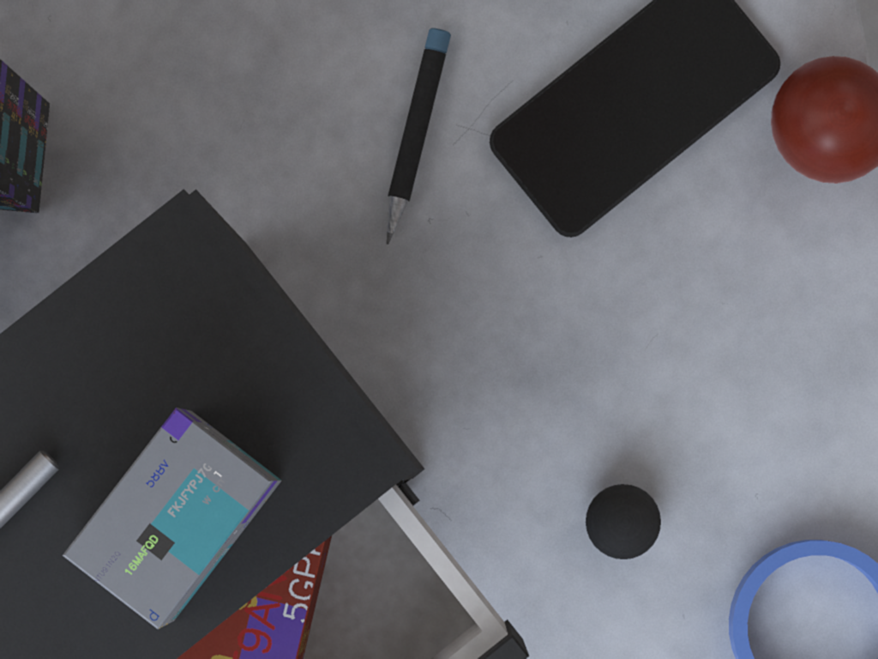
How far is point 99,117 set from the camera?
156.1cm

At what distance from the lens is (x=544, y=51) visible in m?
1.561

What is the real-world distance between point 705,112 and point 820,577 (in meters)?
0.256

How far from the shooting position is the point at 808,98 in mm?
1498

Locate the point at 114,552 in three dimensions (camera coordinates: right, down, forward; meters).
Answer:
(-0.133, 0.091, 1.186)

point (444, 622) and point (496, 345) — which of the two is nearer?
point (444, 622)

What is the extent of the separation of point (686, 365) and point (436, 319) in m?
0.136

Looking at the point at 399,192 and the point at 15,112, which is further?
the point at 399,192

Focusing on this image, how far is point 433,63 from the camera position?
1549 mm

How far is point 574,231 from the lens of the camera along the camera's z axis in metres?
1.548

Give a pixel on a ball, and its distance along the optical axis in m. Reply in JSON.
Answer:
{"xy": [828, 119], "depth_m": 1.492}

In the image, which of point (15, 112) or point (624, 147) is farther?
point (624, 147)

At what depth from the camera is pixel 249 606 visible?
1320 mm

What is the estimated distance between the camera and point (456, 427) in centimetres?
155.2

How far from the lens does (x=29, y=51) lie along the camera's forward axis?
61.54 inches

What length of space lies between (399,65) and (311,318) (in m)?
0.144

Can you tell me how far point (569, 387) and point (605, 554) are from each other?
0.306ft

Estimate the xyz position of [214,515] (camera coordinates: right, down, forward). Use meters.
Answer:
(-0.092, 0.076, 1.186)
